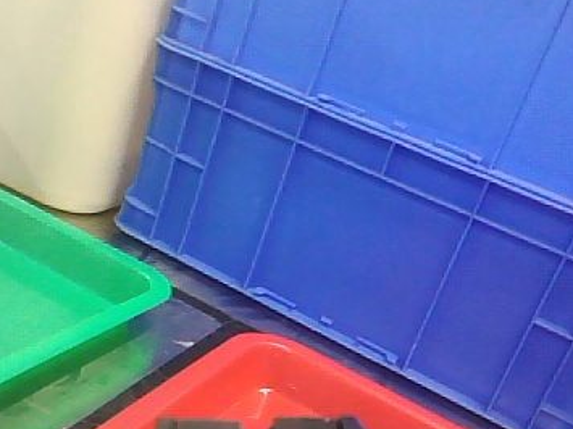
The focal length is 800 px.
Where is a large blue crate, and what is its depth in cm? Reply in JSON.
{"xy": [512, 302], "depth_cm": 54.4}
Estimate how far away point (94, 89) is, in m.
0.63
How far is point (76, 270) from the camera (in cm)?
56.7
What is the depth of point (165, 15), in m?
0.63
